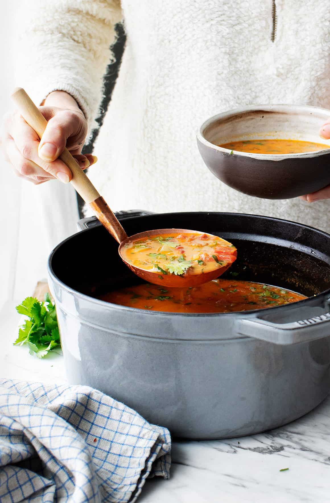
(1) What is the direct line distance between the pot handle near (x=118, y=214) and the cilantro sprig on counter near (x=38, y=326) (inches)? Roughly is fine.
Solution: 6
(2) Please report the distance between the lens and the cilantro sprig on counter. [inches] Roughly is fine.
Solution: 31
